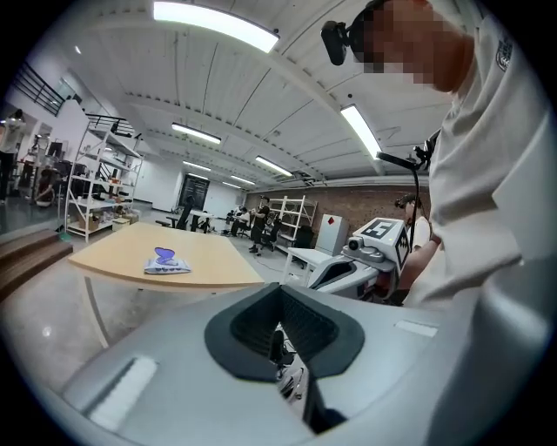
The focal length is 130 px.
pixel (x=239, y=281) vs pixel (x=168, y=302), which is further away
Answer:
The farther one is pixel (x=168, y=302).
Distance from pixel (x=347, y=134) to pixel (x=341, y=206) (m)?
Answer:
The distance is about 2.23 meters.
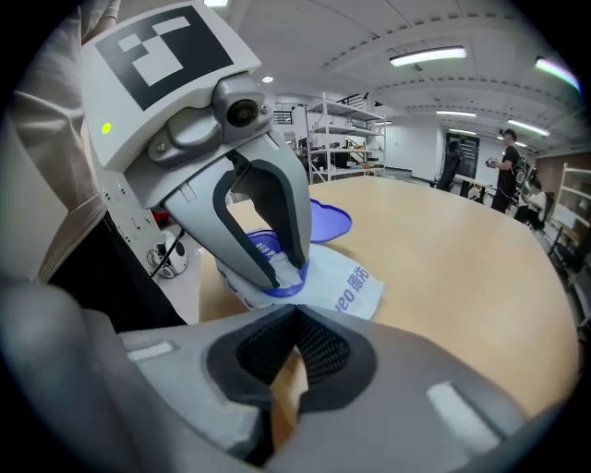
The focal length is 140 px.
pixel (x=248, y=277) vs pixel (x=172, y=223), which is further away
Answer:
The farther one is pixel (x=172, y=223).
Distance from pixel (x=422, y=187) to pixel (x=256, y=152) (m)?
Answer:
The distance is about 0.88 meters.
